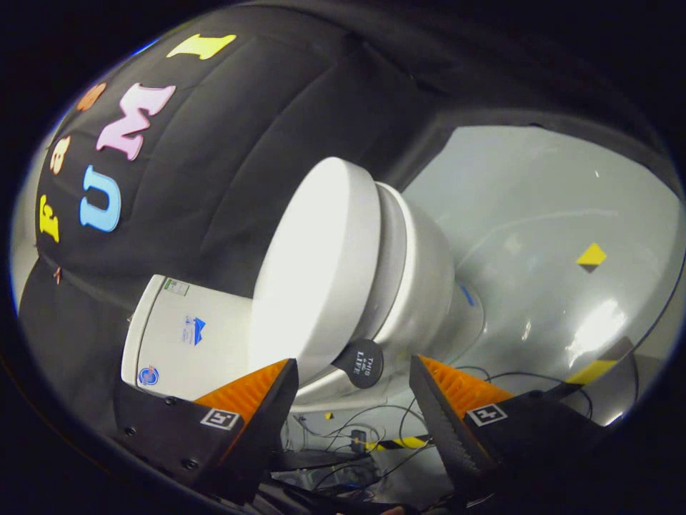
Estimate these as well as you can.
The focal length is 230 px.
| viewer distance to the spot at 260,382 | 0.105 metres |
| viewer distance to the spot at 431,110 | 0.708 metres |
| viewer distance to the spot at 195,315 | 0.430 metres |
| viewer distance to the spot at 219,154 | 0.618 metres |
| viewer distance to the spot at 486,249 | 0.506 metres |
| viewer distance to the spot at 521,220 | 0.444 metres |
